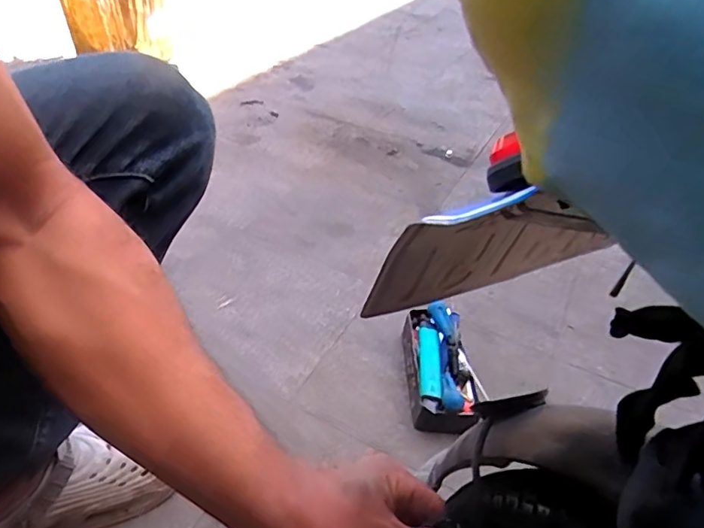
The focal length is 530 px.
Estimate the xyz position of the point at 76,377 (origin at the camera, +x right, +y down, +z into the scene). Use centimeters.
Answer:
(-16.9, 6.9, 30.9)

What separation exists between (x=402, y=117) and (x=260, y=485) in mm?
1427

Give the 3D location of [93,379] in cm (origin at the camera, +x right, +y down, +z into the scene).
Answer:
(-15.8, 7.0, 31.0)

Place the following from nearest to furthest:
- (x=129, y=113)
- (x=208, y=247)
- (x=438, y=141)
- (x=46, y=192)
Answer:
(x=46, y=192) → (x=129, y=113) → (x=208, y=247) → (x=438, y=141)

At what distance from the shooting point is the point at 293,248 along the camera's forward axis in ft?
3.33

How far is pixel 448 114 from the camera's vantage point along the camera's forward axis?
5.168 ft

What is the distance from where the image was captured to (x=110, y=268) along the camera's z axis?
1.047 ft

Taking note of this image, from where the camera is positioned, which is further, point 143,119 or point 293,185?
point 293,185

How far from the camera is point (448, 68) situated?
1801mm

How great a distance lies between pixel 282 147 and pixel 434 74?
720mm

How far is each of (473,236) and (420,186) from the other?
0.97 metres

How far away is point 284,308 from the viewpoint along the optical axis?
0.88m

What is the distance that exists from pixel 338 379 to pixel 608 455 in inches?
20.50

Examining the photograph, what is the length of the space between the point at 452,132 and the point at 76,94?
124.3 cm

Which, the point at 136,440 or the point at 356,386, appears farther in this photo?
the point at 356,386

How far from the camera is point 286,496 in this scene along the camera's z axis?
329mm

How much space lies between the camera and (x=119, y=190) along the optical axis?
1.305 ft

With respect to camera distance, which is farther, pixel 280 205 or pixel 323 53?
pixel 323 53

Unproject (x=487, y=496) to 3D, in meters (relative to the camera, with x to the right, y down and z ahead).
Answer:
(0.090, 0.155, 0.361)

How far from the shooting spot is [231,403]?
341mm

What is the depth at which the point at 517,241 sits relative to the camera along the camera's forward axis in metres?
0.32

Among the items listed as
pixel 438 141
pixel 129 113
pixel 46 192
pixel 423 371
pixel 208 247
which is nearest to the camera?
pixel 46 192

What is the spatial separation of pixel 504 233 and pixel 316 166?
101.7 centimetres
